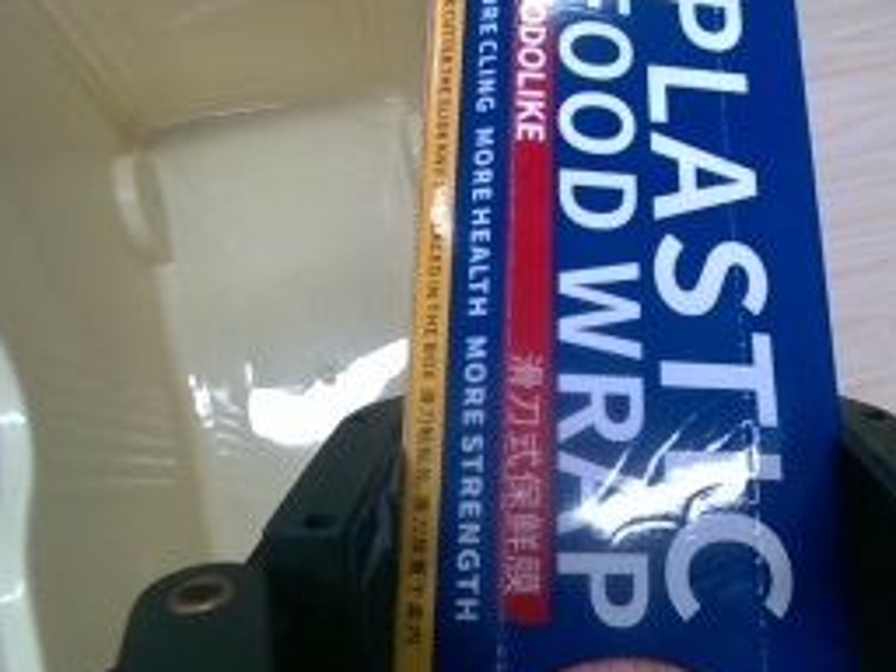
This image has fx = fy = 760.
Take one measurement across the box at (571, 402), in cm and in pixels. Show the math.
Actual size: about 5.3 cm
Endpoints: (407, 402), (834, 402)
Size in the image = 834 - 407 = 427 px
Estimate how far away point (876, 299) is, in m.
0.428
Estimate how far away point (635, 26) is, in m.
0.122
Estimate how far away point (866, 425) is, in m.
0.094
